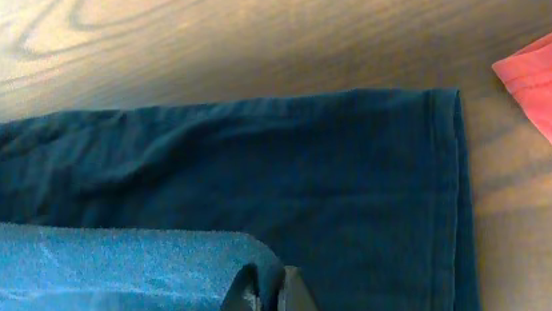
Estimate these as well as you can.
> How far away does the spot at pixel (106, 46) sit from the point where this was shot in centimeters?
39.0 cm
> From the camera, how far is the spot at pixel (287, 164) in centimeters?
27.1 cm
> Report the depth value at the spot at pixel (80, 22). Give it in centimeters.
41.3 cm
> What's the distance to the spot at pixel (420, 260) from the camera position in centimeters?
22.5 cm
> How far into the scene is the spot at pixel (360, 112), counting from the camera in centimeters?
25.6 cm
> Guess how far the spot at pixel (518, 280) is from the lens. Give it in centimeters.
21.2 cm
